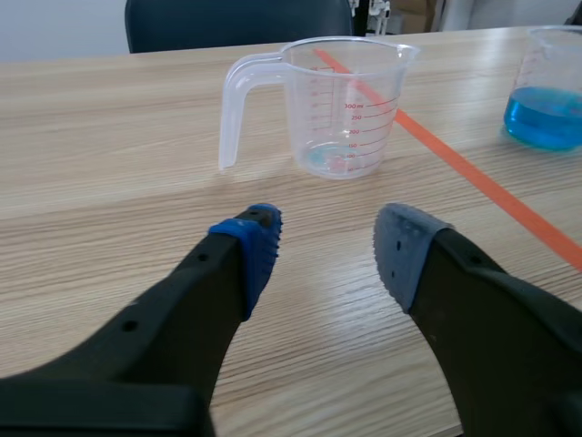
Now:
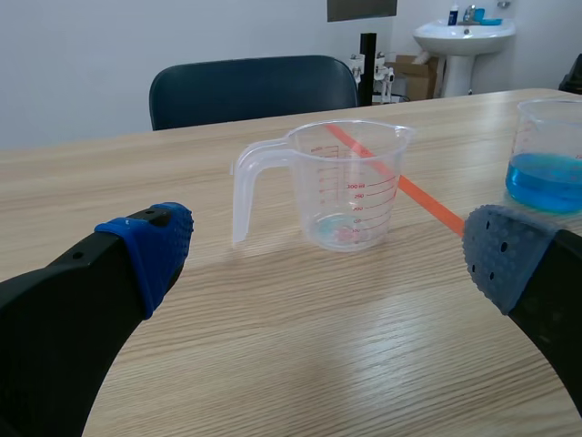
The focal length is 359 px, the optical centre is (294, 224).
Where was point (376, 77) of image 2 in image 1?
[371, 12]
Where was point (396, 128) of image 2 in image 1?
[399, 47]
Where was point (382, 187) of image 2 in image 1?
[381, 109]
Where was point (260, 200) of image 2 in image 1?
[249, 127]
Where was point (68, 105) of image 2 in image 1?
[32, 25]
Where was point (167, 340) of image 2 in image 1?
[154, 260]
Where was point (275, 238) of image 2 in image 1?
[264, 165]
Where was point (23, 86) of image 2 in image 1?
out of view
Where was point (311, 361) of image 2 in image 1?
[302, 283]
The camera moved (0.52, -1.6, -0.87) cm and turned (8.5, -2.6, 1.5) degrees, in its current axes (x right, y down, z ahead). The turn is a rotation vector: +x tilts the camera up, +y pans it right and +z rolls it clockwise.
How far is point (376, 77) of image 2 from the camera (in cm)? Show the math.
In image 1: (371, 12)
Lens distortion: small
With the camera's turn undone = (371, 12) rotated by (-8.5, 2.6, -1.5) degrees = (377, 75)
Parallax in y = 75 − 77 = -2 px, too small to triangulate
Depth ≈ 196.2 cm
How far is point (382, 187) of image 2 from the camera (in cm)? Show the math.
In image 1: (381, 109)
Lens distortion: small
With the camera's turn undone = (381, 109) rotated by (-8.5, 2.6, -1.5) degrees = (393, 162)
Parallax in y = 162 − 187 = -25 px
Pixels from centre = 162 − 224 = -62 px
Depth = (focal length × move down − pixels from centre × move ahead) / parallax = (359 × (-1.6) − (-62) × (-0.87)) / (-25) = (-574.4 − 53.94) / (-25) = -628.34 / (-25) = 25.1 cm
